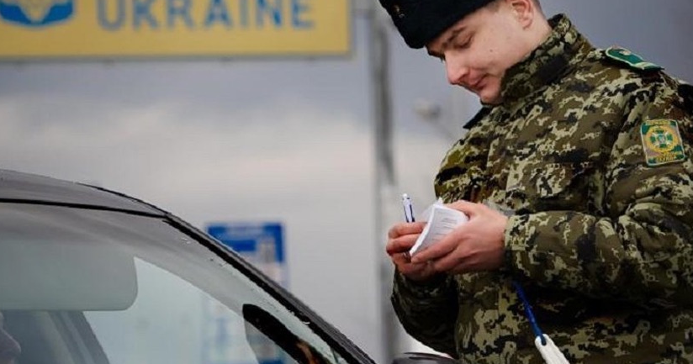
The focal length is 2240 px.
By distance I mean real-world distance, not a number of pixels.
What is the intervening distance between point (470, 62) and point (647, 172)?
0.46 meters

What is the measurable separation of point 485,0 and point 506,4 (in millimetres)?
47

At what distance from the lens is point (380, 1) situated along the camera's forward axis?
4.46 meters

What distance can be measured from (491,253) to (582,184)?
23cm

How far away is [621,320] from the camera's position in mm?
3964

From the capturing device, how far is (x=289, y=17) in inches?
808

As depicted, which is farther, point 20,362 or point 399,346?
point 399,346

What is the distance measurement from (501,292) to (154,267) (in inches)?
29.6

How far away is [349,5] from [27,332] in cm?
1659

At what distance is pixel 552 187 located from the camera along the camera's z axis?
4014 mm

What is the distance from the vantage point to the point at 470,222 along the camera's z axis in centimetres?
393

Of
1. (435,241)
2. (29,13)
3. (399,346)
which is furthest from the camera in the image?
(399,346)

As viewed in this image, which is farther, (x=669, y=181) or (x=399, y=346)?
(x=399, y=346)

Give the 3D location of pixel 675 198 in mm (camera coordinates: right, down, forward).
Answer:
(562, 29, 3824)

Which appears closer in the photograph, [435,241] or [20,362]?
[20,362]

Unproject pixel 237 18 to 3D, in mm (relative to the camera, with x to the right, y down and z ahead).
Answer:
(-1001, -1507, 20541)

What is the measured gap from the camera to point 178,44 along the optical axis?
20.5m

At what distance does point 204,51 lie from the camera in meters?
20.6

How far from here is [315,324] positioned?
3633 millimetres

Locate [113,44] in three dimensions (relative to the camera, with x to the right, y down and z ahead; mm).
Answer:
(-2114, -1246, 20316)

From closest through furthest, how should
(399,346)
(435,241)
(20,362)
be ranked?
(20,362) → (435,241) → (399,346)

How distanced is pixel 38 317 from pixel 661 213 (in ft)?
3.56

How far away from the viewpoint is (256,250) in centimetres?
2431
